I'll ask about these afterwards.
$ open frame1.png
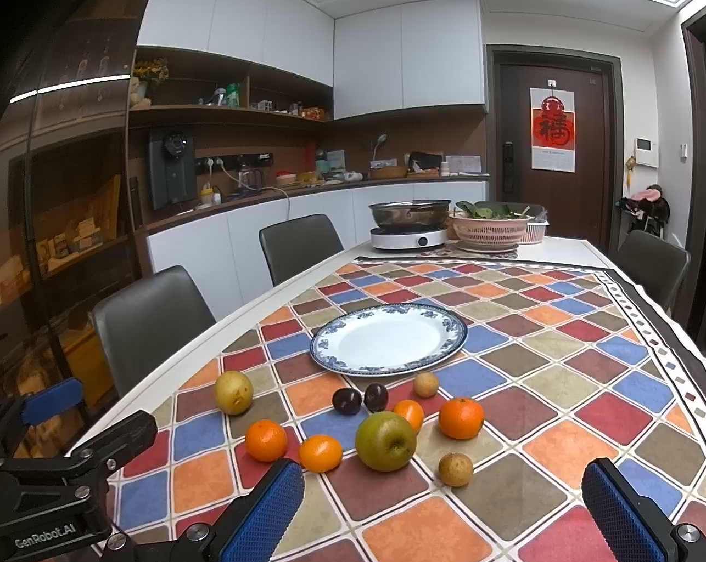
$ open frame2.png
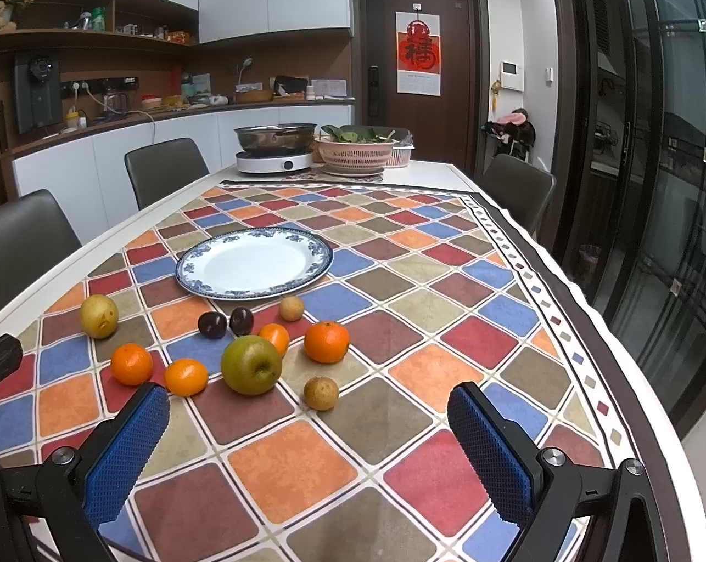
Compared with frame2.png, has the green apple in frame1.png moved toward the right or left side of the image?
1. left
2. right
2

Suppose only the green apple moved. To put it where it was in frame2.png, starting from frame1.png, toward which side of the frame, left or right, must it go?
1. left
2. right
1

